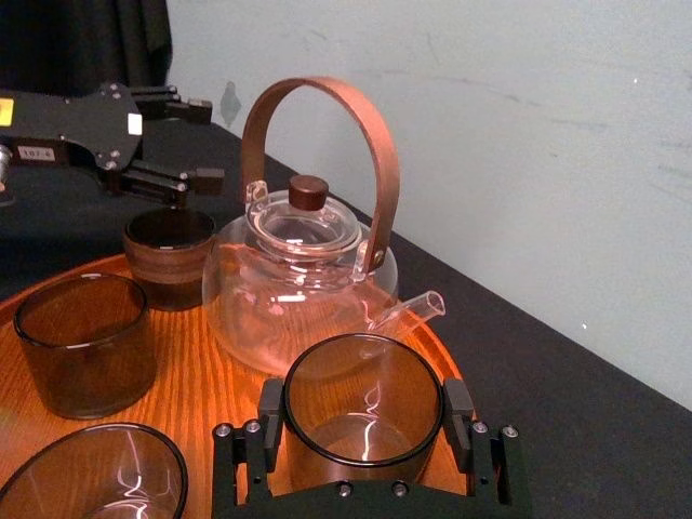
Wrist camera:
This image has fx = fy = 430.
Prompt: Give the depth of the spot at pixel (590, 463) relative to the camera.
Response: About 274 mm.

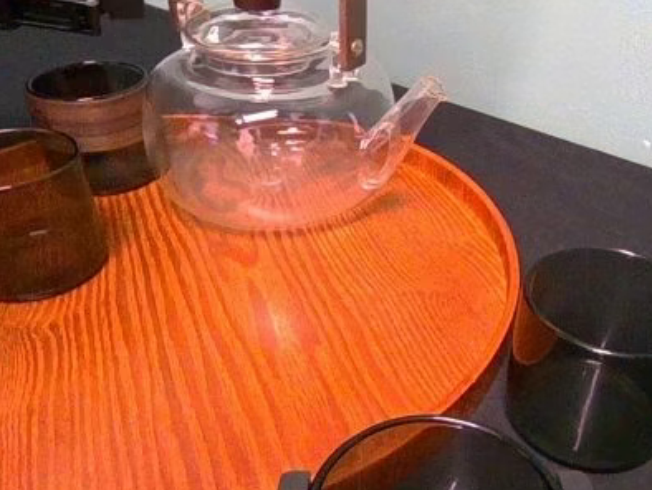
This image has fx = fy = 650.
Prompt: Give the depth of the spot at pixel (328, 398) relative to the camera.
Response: About 261 mm.

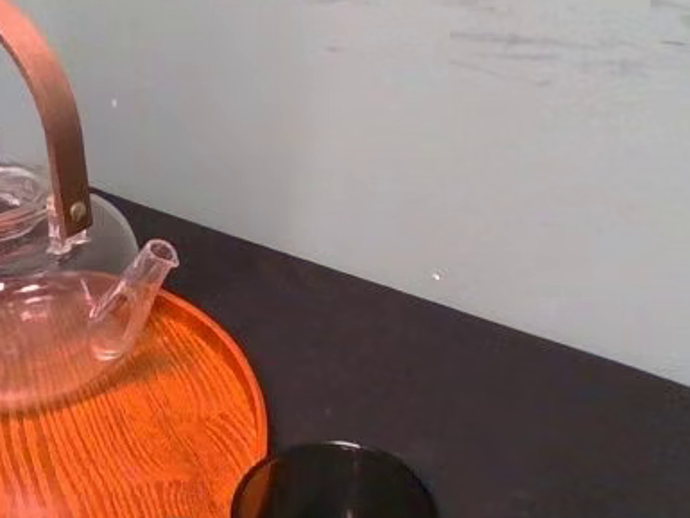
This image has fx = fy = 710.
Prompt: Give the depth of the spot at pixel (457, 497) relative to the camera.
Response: About 300 mm.

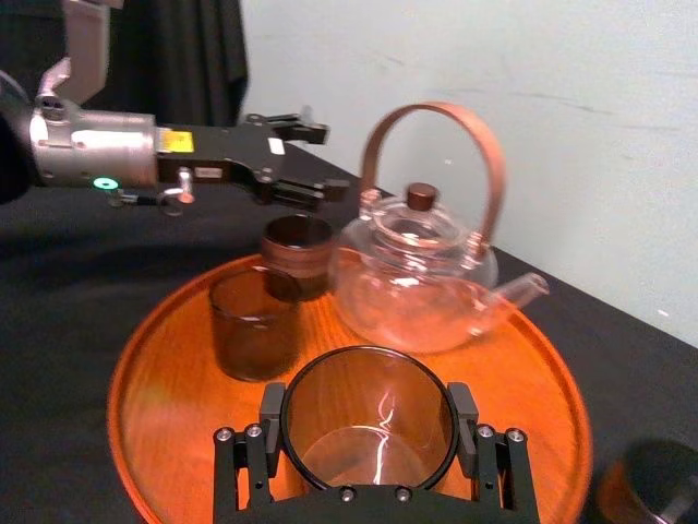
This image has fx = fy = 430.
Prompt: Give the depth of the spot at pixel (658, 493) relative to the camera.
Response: About 243 mm.

